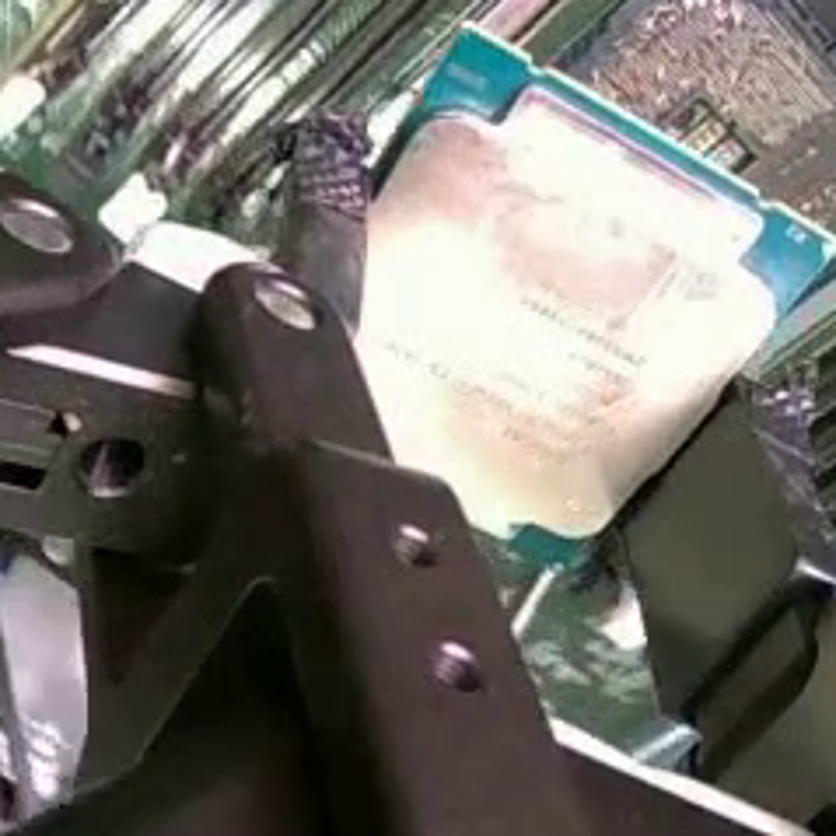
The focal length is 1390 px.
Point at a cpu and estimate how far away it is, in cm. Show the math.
Pixel: (606, 264)
Endpoints: (370, 209), (706, 410)
Size in the image = √((706 − 370)² + (410 − 209)²) = 392 px
Actual size ≈ 4.2 cm
Distance from the camera = focal length × actual size ÷ size in the image = 1390 × 4.2 ÷ 392 = 14.9 cm
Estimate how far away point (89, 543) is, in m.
0.107
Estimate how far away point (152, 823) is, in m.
0.068
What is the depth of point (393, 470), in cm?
9.4
